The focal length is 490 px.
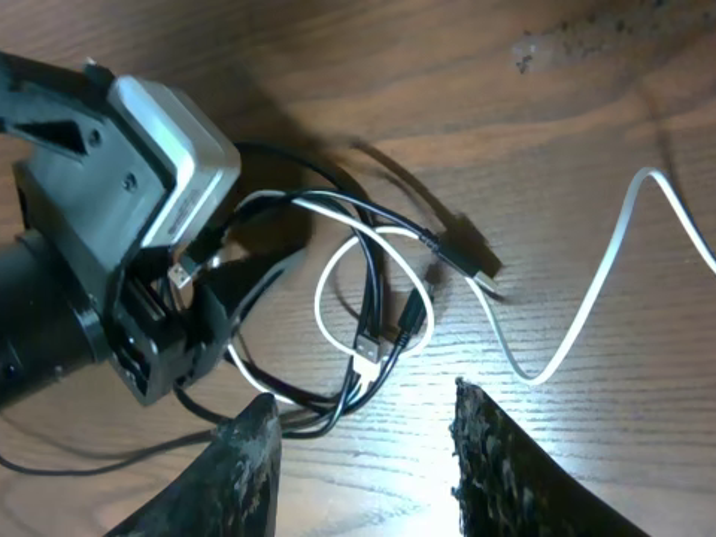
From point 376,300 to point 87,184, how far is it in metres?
0.144

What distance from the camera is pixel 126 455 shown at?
0.356 metres

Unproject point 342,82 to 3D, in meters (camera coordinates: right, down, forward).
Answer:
(-0.008, -0.094, 0.244)

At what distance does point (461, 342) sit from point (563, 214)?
7.9 cm

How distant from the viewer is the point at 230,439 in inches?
3.14

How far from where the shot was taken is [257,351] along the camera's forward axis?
0.295m

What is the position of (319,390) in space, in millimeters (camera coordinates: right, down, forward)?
(-22, 71, 284)

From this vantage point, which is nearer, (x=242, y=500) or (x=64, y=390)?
(x=242, y=500)

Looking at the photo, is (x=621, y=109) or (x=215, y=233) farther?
(x=215, y=233)

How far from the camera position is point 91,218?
168mm

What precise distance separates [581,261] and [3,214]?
15.34 inches

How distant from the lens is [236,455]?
0.253 ft

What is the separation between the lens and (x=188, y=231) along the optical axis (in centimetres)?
18.8

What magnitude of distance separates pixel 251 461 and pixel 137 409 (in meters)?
0.299

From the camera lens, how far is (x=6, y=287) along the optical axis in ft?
0.582

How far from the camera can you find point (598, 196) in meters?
0.212

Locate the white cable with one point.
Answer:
[616, 245]

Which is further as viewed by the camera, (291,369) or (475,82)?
(291,369)
